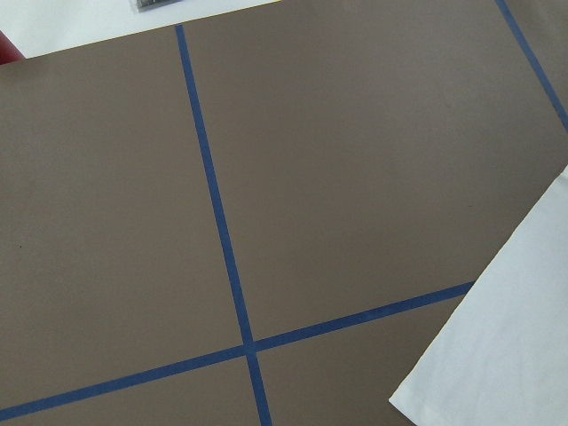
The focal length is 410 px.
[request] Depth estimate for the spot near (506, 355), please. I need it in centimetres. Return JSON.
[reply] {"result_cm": 38.7}
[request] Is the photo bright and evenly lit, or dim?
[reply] The lighting is fairly soft and even, without strong glare or deep shadows.
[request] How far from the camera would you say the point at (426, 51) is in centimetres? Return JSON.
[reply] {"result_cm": 49.5}
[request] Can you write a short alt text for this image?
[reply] A brown surface crossed by dark blue lines, with a piece of white material at the lower right.
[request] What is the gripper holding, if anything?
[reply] No gripper fingers can be clearly seen, and nothing appears to be held.
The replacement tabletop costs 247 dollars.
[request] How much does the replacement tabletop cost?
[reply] The replacement tabletop costs 247 dollars.
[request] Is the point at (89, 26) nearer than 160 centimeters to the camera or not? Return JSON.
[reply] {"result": true}
